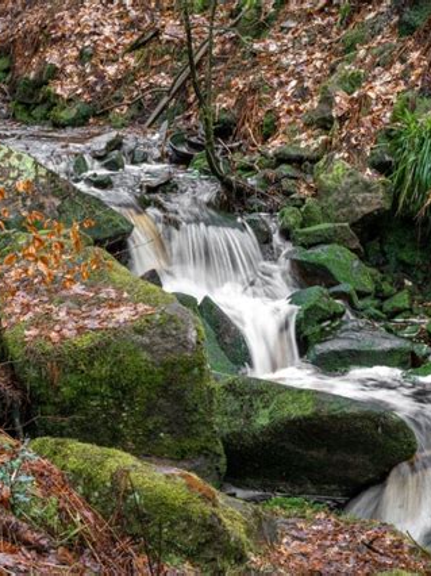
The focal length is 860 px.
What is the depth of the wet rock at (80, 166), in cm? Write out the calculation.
Edge pixels: (80, 153), (80, 176)
Actual size ≈ 30.2 cm
Apparent size = 176 - 153 = 23 px
Depth = focal length * actual size / apparent size = 860 * 30.2 / 23 = 1129.2 cm
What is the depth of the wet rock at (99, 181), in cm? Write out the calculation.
Edge pixels: (85, 180), (113, 182)
Actual size ≈ 34.8 cm
Apparent size = sqrt((113 - 85)^2 + (182 - 180)^2) = 28 px
Depth = focal length * actual size / apparent size = 860 * 34.8 / 28 = 1068.9 cm
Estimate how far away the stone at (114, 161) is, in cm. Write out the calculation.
Edge pixels: (102, 163), (124, 163)
Actual size ≈ 30.2 cm
Apparent size = 124 - 102 = 22 px
Depth = focal length * actual size / apparent size = 860 * 30.2 / 22 = 1180.5 cm
